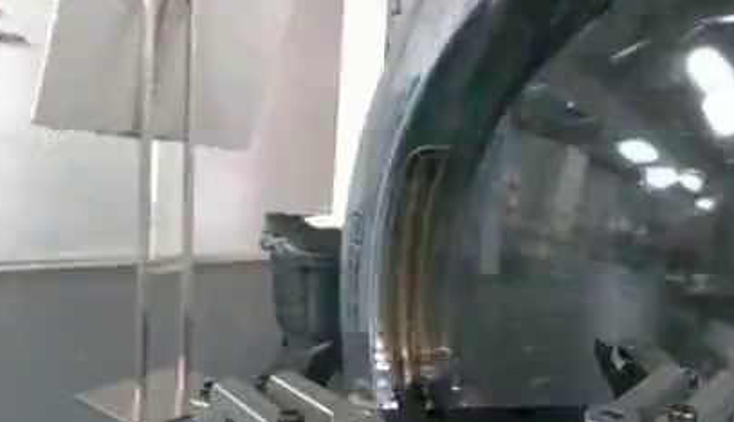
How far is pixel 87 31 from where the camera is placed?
1.421 meters

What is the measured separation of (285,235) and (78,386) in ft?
2.114

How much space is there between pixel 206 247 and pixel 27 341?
148.7 centimetres

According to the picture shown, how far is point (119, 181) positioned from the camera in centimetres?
340.4

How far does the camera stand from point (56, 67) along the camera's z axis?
1389 mm

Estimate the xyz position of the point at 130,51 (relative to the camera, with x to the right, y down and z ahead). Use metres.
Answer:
(-0.560, -0.382, 1.510)

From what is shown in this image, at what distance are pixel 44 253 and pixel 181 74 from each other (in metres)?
2.063

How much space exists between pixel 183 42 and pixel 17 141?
1980 mm

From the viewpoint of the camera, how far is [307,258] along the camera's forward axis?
1.637 m

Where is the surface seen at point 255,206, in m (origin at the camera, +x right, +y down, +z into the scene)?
(-0.634, -0.026, 3.580)

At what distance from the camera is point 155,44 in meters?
1.556

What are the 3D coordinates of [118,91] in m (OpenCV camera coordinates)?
(-0.588, -0.286, 1.509)

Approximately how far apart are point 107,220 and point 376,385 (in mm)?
3240

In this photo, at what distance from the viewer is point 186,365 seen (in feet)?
5.209

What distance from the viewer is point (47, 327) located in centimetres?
216.9

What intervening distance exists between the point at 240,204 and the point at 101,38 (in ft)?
6.969

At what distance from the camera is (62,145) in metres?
3.253

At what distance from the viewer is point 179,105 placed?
5.373 feet
